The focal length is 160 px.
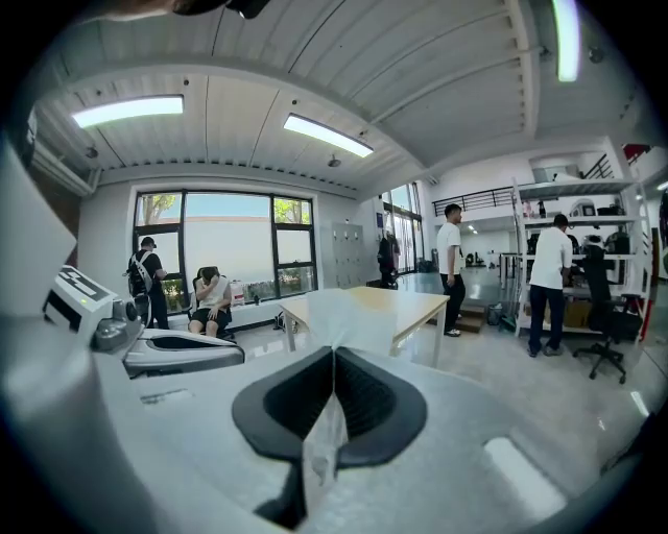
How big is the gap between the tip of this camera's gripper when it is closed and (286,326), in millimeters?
1310

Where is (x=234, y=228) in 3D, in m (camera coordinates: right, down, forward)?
(-1.798, -0.678, 2.486)

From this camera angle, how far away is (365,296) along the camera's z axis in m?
1.38

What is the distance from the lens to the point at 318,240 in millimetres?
3208

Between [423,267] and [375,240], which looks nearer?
[375,240]

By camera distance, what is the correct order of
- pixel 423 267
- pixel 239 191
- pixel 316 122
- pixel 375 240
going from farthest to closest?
pixel 423 267 → pixel 375 240 → pixel 239 191 → pixel 316 122

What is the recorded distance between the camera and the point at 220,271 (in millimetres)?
2359

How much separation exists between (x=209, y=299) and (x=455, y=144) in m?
4.17

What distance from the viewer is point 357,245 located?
322.8 centimetres

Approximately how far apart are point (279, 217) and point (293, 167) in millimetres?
989

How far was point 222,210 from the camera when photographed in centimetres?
234.8

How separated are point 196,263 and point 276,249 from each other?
1428mm

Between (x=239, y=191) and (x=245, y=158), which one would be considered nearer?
(x=245, y=158)

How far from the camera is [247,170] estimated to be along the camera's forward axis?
2212mm

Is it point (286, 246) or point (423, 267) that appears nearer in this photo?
point (286, 246)

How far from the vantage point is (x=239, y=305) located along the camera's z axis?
235.7 cm

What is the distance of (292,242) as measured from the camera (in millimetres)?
3122

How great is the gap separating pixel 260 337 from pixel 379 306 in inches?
77.16

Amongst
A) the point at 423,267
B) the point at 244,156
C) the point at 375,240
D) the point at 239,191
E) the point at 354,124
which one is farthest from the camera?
the point at 423,267

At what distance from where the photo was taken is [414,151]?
2.05 m

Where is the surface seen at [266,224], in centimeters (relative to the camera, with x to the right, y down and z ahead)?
(-131.5, -81.0, 282.3)

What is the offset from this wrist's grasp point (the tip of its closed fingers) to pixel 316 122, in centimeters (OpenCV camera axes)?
(-17.6, -147.8, 111.7)

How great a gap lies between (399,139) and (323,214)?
6.532 feet

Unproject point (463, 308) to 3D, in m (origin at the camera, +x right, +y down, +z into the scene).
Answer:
(1.974, 0.635, 1.984)

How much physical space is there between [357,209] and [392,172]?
4.182 feet

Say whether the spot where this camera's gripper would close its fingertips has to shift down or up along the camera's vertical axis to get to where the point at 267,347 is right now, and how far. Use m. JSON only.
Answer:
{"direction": "down", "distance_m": 1.023}

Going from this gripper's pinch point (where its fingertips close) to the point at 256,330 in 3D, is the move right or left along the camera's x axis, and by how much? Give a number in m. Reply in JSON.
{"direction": "left", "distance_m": 1.324}
